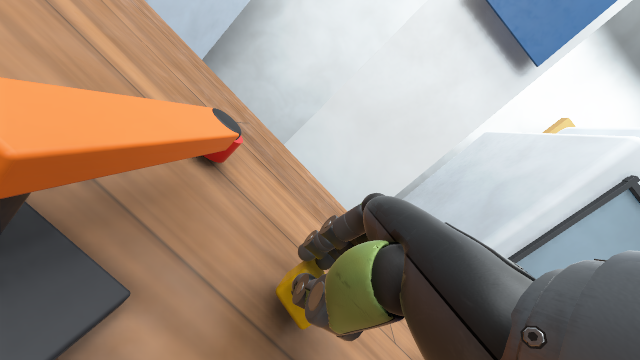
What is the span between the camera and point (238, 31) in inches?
99.81

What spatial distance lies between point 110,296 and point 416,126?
3.569 feet

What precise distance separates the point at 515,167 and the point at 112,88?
2038mm

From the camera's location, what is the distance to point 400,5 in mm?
2373

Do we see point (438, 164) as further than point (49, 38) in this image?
Yes

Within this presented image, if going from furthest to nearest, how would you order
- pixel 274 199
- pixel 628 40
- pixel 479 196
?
pixel 628 40
pixel 479 196
pixel 274 199

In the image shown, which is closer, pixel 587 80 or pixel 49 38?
pixel 49 38

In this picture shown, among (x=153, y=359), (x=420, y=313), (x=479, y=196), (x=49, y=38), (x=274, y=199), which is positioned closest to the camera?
(x=420, y=313)

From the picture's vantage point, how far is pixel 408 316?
6.9cm

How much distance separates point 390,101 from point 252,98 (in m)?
2.055

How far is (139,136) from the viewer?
91mm

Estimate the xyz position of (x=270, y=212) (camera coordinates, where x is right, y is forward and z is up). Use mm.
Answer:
(-59, 284, -39)

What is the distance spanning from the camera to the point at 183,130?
0.119 m

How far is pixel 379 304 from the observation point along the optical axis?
90 mm

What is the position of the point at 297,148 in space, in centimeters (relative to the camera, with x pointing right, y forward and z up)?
(-10.2, 108.4, 14.3)

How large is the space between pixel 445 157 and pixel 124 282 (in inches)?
116.74

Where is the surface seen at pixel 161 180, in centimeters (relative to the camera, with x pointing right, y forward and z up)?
(-12.2, 18.4, 0.0)

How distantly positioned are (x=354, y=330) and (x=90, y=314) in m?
0.102

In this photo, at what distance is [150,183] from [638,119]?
13.472 ft

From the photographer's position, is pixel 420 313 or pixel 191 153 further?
pixel 191 153

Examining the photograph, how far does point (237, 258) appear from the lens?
188 millimetres

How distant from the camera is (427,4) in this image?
92.3 centimetres

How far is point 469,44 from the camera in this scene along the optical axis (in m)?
0.942
